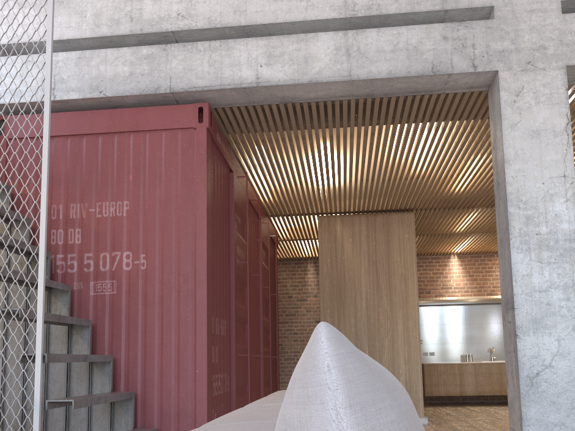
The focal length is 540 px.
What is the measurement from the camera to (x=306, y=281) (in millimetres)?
12173

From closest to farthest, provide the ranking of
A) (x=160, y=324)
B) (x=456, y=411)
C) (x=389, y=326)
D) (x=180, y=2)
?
(x=160, y=324)
(x=180, y=2)
(x=389, y=326)
(x=456, y=411)

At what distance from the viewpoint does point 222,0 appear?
4.98m

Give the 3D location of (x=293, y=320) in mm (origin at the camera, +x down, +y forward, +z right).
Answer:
(2357, 11964, 144)

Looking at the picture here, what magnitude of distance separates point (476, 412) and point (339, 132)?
6.07 meters

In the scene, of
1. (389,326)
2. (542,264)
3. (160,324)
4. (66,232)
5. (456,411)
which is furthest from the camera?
(456,411)

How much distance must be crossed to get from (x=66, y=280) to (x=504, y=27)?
4201 millimetres

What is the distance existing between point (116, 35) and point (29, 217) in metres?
1.77

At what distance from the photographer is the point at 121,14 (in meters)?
5.06

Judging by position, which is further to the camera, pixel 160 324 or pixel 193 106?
pixel 193 106

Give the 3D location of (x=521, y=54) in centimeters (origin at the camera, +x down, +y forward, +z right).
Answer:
(-128, 455, 189)

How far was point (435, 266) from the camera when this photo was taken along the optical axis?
11.9 m

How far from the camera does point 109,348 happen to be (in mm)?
4399

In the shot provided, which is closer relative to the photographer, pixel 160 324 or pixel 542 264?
pixel 542 264

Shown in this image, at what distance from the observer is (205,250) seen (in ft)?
14.8

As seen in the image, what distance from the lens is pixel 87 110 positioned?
496 cm

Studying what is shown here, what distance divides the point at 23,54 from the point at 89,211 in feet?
5.54

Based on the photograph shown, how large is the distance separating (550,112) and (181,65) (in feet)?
10.0

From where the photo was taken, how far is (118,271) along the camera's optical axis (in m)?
4.56

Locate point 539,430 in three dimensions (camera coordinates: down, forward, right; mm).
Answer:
(1579, 3761, 1871)

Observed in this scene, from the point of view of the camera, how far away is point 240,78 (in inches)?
188

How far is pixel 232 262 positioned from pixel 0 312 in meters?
2.49
